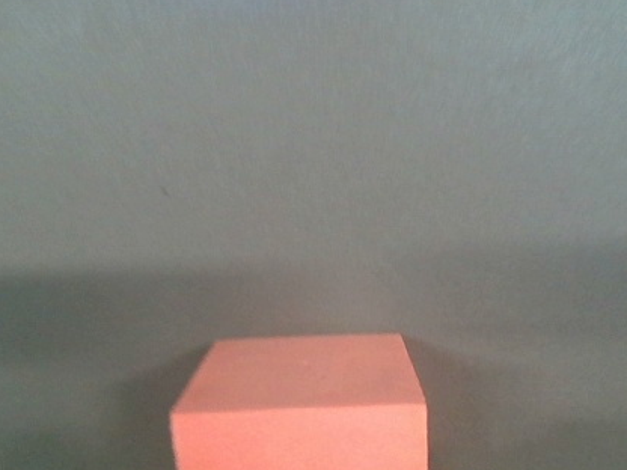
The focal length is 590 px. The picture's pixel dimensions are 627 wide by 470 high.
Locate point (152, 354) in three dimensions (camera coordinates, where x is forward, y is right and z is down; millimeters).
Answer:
(196, -54, 41)

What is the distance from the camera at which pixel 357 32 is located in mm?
182

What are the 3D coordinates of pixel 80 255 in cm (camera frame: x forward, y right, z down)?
(19.4, -7.7, 0.7)

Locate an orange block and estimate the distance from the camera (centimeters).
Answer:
(299, 467), 13.6 centimeters

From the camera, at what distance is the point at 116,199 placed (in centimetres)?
19.1

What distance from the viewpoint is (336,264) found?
190mm

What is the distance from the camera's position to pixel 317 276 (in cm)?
19.0

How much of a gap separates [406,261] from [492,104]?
56 millimetres

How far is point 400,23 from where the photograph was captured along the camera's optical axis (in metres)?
0.181

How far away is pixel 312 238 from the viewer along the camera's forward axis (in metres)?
0.189

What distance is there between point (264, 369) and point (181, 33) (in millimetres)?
105

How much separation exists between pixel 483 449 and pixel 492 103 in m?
0.115

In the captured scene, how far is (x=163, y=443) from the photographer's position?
19.9cm

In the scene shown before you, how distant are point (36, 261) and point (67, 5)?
8.1 cm

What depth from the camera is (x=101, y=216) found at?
0.629ft
